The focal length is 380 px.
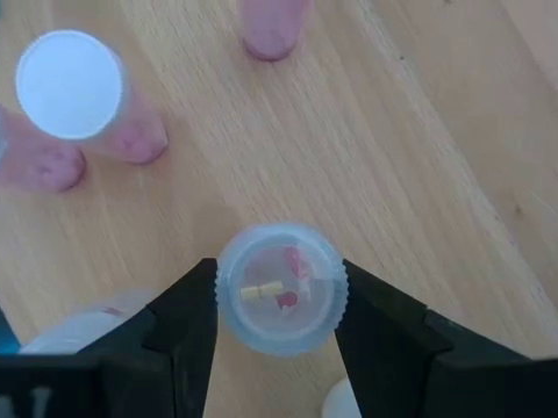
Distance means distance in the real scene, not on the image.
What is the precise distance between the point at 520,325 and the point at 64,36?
0.620ft

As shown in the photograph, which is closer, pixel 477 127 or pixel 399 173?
pixel 399 173

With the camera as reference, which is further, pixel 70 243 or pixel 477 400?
pixel 70 243

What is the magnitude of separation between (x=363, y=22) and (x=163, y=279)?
13.5 centimetres

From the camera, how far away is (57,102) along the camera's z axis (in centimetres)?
8.7

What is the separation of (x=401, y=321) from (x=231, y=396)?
0.105 meters

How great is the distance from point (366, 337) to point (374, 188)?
85 mm

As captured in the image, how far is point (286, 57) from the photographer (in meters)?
0.157

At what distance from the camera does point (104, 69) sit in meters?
0.088

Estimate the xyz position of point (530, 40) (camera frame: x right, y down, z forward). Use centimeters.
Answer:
(13.3, -9.0, 21.3)

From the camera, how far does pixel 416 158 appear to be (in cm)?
16.0

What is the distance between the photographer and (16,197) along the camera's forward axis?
14.6cm

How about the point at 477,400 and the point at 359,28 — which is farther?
the point at 359,28

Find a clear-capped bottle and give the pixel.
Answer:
(279, 288)

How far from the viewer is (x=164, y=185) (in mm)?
152

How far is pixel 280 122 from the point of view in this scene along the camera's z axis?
156 millimetres

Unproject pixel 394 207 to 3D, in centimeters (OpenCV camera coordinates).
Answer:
(4.7, -0.1, 15.9)

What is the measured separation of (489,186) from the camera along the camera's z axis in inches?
8.23
